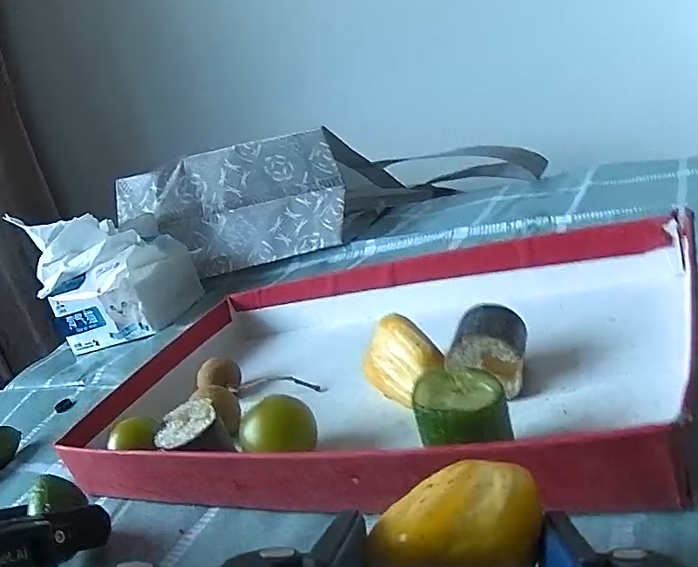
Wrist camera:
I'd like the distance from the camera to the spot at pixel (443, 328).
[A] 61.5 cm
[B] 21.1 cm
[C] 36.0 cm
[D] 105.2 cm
[C] 36.0 cm
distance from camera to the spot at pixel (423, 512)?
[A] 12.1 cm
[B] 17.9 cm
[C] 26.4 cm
[A] 12.1 cm
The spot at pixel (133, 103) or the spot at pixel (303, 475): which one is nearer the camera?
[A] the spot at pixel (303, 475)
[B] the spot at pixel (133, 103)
[A] the spot at pixel (303, 475)
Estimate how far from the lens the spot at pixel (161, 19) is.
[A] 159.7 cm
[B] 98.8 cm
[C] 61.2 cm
[B] 98.8 cm
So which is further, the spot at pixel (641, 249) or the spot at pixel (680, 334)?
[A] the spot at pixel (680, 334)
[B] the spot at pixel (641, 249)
[B] the spot at pixel (641, 249)
